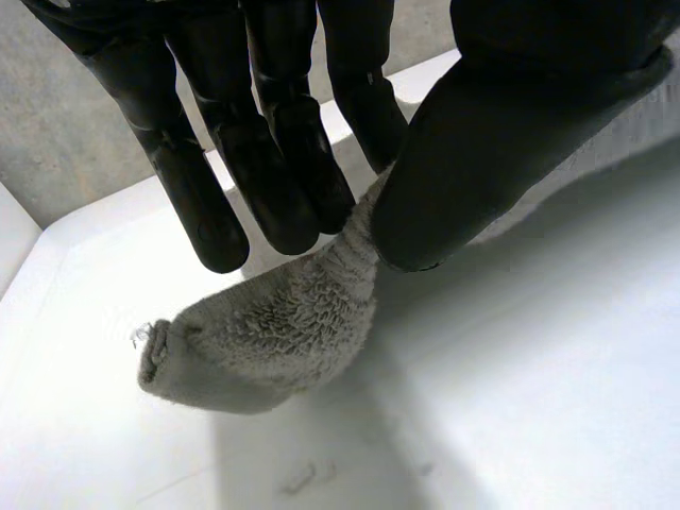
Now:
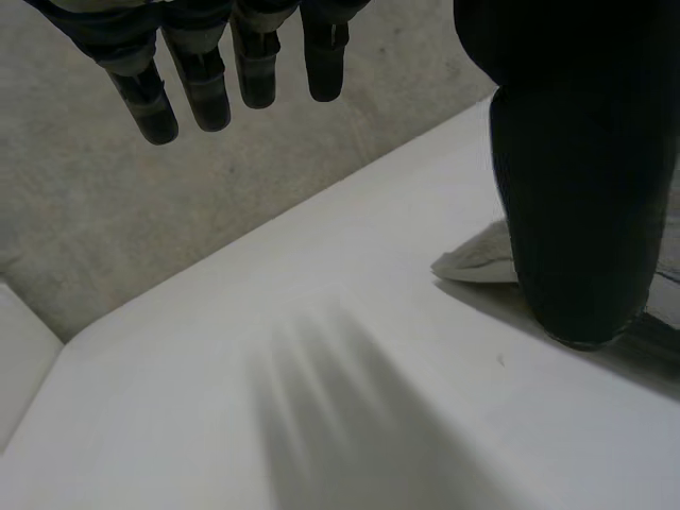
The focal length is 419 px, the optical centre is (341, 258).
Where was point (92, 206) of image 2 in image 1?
[77, 84]
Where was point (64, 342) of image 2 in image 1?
[41, 228]
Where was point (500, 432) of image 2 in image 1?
[504, 330]
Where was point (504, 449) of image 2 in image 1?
[507, 344]
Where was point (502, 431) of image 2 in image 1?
[505, 329]
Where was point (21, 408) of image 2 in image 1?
[1, 284]
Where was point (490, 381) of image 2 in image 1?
[496, 288]
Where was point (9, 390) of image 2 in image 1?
out of view
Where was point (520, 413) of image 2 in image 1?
[524, 315]
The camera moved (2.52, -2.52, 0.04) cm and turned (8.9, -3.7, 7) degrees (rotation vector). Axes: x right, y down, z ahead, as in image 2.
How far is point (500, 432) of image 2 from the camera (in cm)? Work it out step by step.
In image 1: (504, 330)
Lens distortion: small
Without the rotation = (504, 330) rotated by (-8.9, 3.7, -7) degrees = (555, 379)
Disparity in x = 555 - 500 = 55 px
Pixels from centre = 555 - 341 = 214 px
Depth = (focal length × move right - pixels from centre × move ahead) / disparity = (419 × 2.52 - 214 × 0.04) / 55 = (1055.88 - 8.56) / 55 = 1047.32 / 55 = 19.0 cm
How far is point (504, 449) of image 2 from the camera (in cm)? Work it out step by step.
In image 1: (507, 344)
Lens distortion: small
Without the rotation = (507, 344) rotated by (-8.9, 3.7, -7) degrees = (561, 394)
Disparity in x = 561 - 504 = 57 px
Pixels from centre = 561 - 341 = 220 px
Depth = (focal length × move right - pixels from centre × move ahead) / disparity = (419 × 2.52 - 220 × 0.04) / 57 = (1055.88 - 8.8) / 57 = 1047.08 / 57 = 18.4 cm
